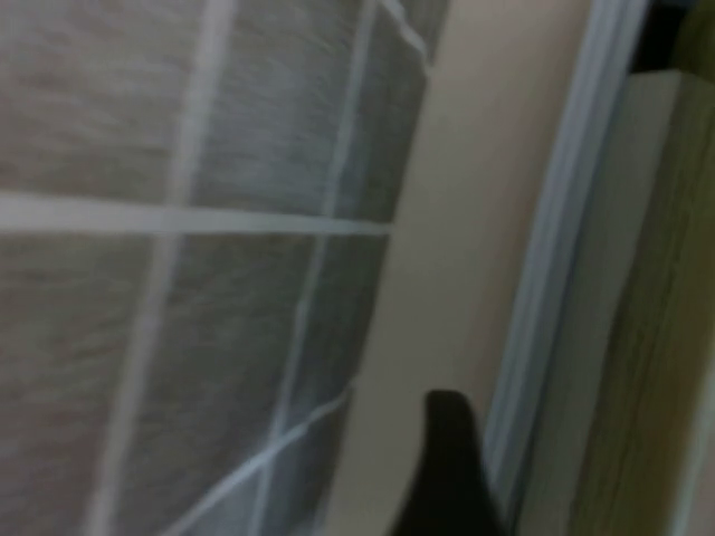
The surface at (98,25) lies at a distance from the surface at (184,20) of about 15 millimetres.
The surface at (461,465) appears at a camera distance of 87 millimetres.
The vector from the surface at (219,67) to the surface at (465,462) has a length of 62 millimetres.
distance from the surface at (434,460) to the surface at (461,465) is roughly 4 millimetres
